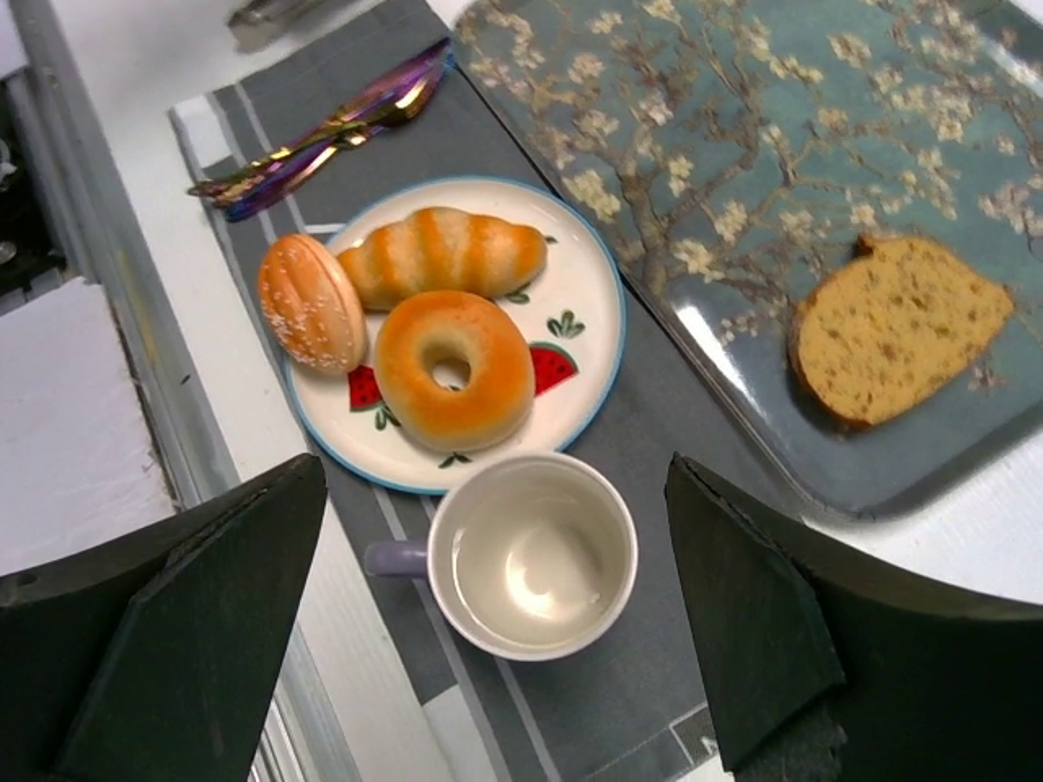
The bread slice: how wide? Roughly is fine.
Approx. 79 mm
